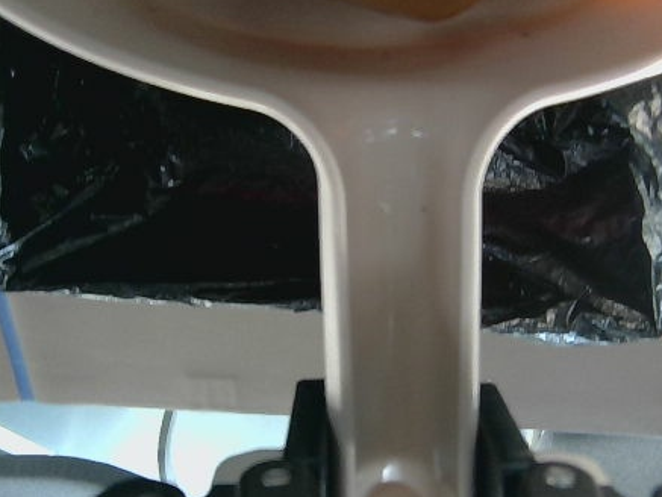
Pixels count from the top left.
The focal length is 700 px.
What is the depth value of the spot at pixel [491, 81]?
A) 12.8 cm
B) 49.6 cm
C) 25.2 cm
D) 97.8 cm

A

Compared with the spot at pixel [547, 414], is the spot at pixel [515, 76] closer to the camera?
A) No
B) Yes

B

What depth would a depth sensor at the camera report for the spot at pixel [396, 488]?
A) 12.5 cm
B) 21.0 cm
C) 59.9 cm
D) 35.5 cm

A

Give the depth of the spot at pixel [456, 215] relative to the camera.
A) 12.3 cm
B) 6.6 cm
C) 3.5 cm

A

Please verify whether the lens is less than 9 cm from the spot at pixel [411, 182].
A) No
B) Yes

A

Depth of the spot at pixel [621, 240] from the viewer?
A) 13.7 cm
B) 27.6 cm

B

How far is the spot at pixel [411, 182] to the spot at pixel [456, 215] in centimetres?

1.0 cm

